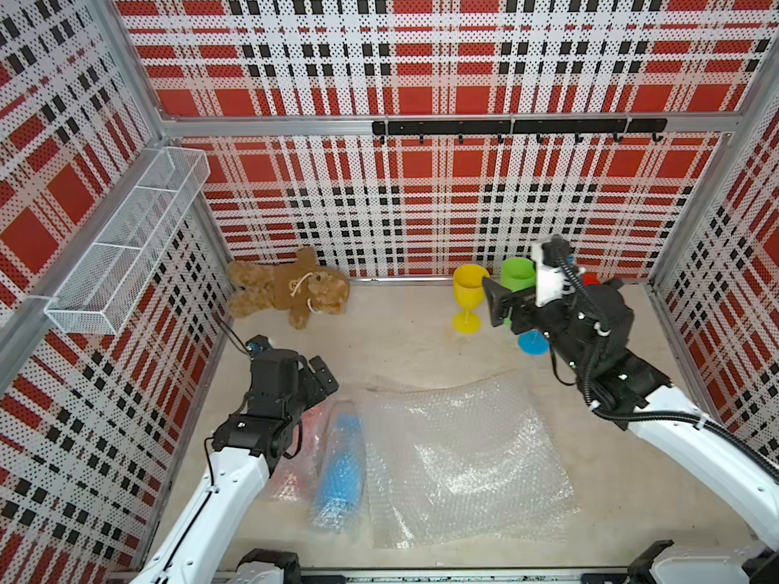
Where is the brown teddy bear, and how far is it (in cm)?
(301, 288), 111.5 cm
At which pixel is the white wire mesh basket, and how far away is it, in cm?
(90, 295), 69.7 cm
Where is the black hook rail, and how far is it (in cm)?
(539, 127), 90.1 cm
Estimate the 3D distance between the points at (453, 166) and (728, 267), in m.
0.656
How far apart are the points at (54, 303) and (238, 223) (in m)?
0.547
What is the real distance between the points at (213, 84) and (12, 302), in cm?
52.8
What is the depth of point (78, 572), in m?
0.709
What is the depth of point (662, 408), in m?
0.510
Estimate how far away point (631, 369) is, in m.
0.553
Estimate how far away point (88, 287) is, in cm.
69.5
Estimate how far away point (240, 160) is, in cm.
98.8
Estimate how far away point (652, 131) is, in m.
0.900
